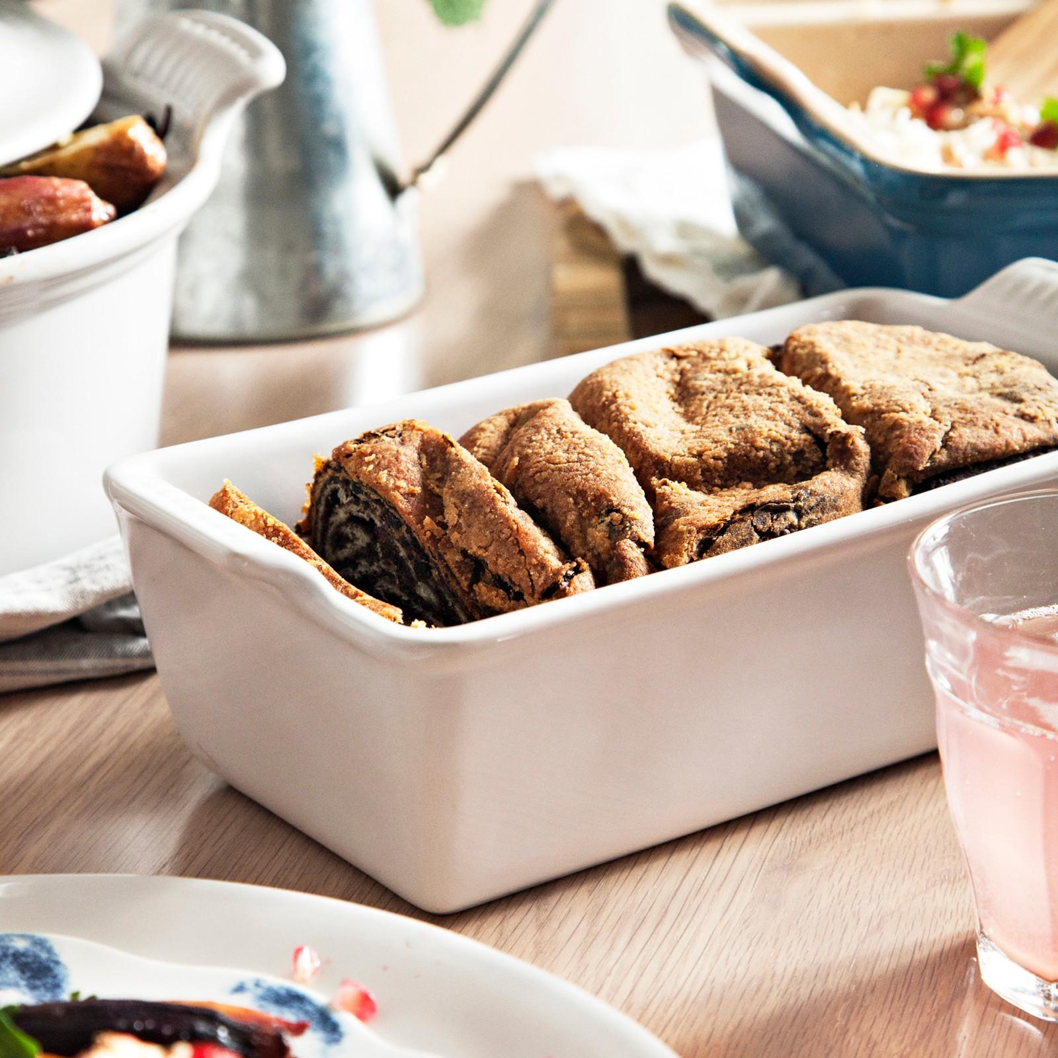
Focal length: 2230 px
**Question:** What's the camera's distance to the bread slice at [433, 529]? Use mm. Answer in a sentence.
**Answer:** I'd say 689 mm.

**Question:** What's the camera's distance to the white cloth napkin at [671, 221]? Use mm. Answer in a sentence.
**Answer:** I'd say 1198 mm.

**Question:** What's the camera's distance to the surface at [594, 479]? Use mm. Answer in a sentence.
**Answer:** I'd say 694 mm.

